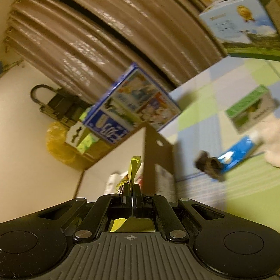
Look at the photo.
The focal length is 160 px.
> Depth reading at the yellow packet located at (x=134, y=170)?
(1) 8 centimeters
(2) 13 centimeters
(2)
> What depth would a depth sensor at the camera report for the surface at (x=58, y=201)?
(1) 154 centimeters
(2) 87 centimeters
(1)
> Estimate, in the real 3D scene, the distance from the surface at (x=3, y=202) to the yellow packet located at (x=134, y=170).
(1) 86 centimeters
(2) 174 centimeters
(3) 701 centimeters
(4) 349 centimeters
(2)
> which of the surface at (x=71, y=102) and the surface at (x=36, y=111) does the camera see from farther away
(1) the surface at (x=36, y=111)
(2) the surface at (x=71, y=102)
(2)
> So how far away from us is the surface at (x=58, y=167) in this picture?
(1) 308 centimeters
(2) 167 centimeters
(3) 571 centimeters
(4) 90 centimeters
(2)
> Give an estimate of the distance between the surface at (x=58, y=201) and the surface at (x=19, y=47).
(1) 208 centimeters
(2) 115 centimeters
(1)
